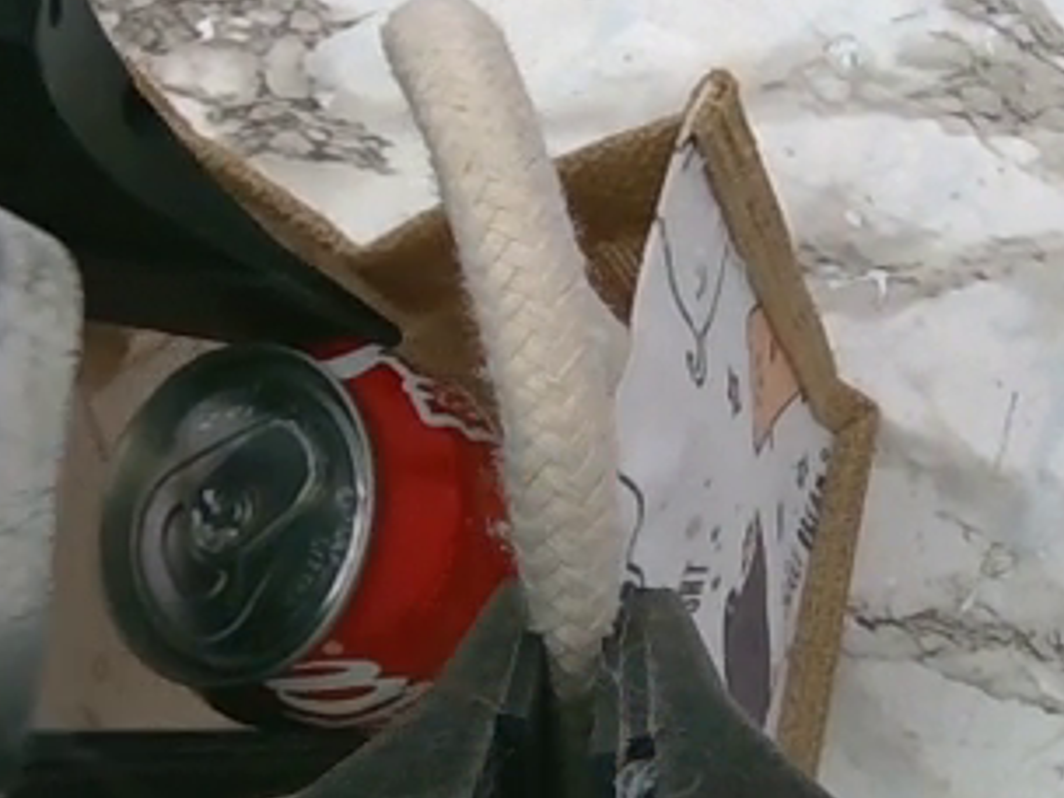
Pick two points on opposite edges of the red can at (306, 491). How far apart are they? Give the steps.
Actual span: about 5.6 cm
Edge pixels: (306, 355), (306, 719)
Span in the image = 719 - 355 = 364 px
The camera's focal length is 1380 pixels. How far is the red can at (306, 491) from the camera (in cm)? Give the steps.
Depth = focal length * actual span / span in the image = 1380 * 5.6 / 364 = 21.2 cm
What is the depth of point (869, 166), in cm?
38.2
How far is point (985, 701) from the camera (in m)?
0.332
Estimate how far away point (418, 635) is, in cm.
21.2
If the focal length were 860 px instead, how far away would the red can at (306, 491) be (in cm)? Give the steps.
Depth = focal length * actual span / span in the image = 860 * 5.6 / 364 = 13.2 cm
